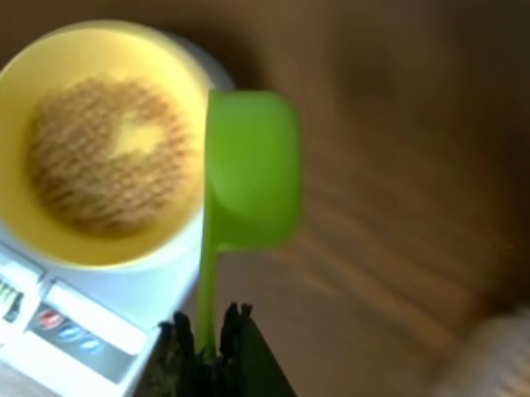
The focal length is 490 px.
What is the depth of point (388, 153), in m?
0.324
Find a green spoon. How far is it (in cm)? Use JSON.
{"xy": [251, 218], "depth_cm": 10.8}
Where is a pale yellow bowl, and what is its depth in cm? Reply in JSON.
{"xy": [100, 47], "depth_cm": 25.5}
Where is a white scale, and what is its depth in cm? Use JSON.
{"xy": [64, 319], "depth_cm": 29.8}
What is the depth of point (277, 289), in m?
0.319
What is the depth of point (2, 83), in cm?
24.0
